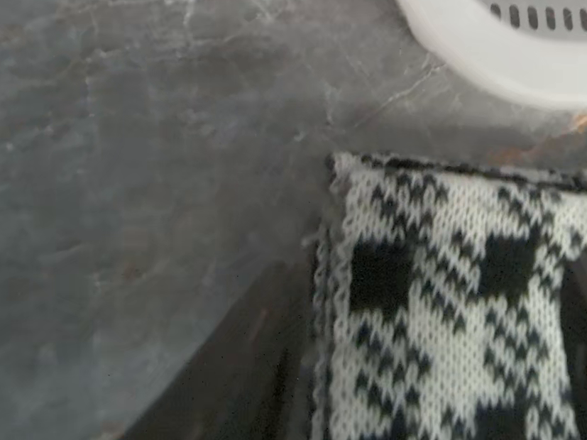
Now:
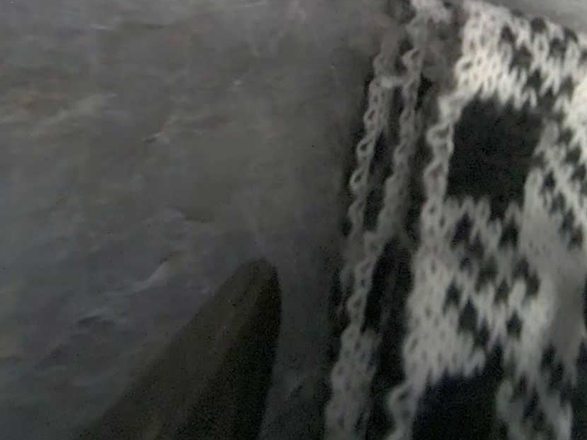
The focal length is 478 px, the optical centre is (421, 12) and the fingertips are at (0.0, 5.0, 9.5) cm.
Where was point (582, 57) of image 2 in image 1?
[438, 194]
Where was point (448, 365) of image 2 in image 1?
[363, 430]
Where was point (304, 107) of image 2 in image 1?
[301, 242]
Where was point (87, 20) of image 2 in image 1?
[154, 210]
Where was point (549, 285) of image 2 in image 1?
[439, 363]
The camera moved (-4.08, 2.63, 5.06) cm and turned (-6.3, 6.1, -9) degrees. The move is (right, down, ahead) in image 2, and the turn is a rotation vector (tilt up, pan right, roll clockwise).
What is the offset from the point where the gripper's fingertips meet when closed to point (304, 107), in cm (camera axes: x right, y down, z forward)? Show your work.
In image 1: (301, 242)
Lens distortion: small
With the camera's turn undone = (301, 242) rotated by (6.3, -6.1, 9) degrees = (221, 162)
Disparity in x = 221 - 304 = -83 px
Pixels from centre = 221 - 421 = -200 px
Depth = (focal length * move right - pixels from centre * move ahead) / disparity = (478 * (-4.08) - (-200) * 5.06) / (-83) = (-1950.24 - (-1012)) / (-83) = -938.24 / (-83) = 11.3 cm
Right of the camera = (x - centre x) * depth / focal length = (304 - 421) * 11.3 / 478 = -2.8 cm
Down from the camera = (y - centre y) * depth / focal length = (107 - 12) * 11.3 / 478 = 2.2 cm
Offset = (right, down, depth) - fingertips = (-2.8, 2.2, 11.3) - (0.0, 5.0, 9.5) = (-2.8, -2.8, 1.8) cm
Between the fingers? no
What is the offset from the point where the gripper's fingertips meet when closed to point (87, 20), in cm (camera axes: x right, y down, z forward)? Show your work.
In image 1: (154, 210)
Lens distortion: small, but non-square pixels can throw off triangulation
Depth ≈ 9.8 cm
Right of the camera = (x - centre x) * depth / focal length = (87 - 421) * 9.8 / 478 = -6.8 cm
Down from the camera = (y - centre y) * depth / focal length = (20 - 12) * 9.8 / 478 = 0.2 cm
Offset = (right, down, depth) - fingertips = (-6.8, 0.2, 9.8) - (0.0, 5.0, 9.5) = (-6.8, -4.8, 0.3) cm
Between the fingers? no
